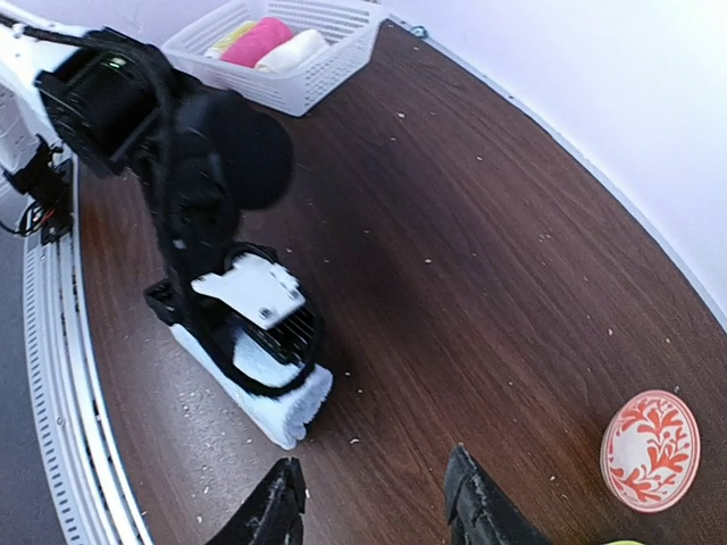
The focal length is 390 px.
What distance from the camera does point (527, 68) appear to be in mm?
522

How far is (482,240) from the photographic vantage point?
43.1cm

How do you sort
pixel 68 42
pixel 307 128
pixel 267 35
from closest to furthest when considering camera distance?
pixel 68 42 < pixel 307 128 < pixel 267 35

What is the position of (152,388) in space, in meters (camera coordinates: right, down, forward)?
(-0.240, 0.131, 0.367)

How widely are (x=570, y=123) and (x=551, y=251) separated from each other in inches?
9.26

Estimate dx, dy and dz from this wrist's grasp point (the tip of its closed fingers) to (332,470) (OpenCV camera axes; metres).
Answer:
(-0.036, 0.132, 0.232)

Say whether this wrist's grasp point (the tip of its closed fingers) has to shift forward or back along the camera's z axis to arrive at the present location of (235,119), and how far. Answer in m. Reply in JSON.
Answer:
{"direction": "forward", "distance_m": 0.096}

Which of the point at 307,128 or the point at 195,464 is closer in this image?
the point at 195,464

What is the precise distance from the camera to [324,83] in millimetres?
544

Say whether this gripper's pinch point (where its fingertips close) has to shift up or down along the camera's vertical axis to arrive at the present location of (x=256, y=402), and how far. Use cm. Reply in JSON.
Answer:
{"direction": "down", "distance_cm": 4.9}

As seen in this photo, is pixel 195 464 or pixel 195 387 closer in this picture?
pixel 195 464

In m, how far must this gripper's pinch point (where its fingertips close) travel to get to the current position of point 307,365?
0.173

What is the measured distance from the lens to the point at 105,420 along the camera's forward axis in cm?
34.8

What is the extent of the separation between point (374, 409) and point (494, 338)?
0.140 m

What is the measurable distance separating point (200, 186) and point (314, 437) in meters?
0.253

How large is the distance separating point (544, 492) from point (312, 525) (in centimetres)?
22.0

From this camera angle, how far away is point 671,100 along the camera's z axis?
1.099 ft

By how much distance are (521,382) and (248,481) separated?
0.937ft

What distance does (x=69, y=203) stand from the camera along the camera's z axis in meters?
0.508

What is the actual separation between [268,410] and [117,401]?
0.233 m

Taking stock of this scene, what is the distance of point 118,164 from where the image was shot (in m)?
0.201

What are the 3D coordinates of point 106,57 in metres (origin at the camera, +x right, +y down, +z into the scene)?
(-0.169, -0.137, 0.181)

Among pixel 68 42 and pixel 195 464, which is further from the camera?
pixel 195 464

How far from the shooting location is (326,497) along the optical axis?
312 millimetres

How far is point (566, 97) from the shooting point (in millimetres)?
485

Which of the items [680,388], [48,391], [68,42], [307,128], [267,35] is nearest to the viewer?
[68,42]

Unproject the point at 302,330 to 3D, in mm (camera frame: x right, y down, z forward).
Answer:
(-42, 38, 238)
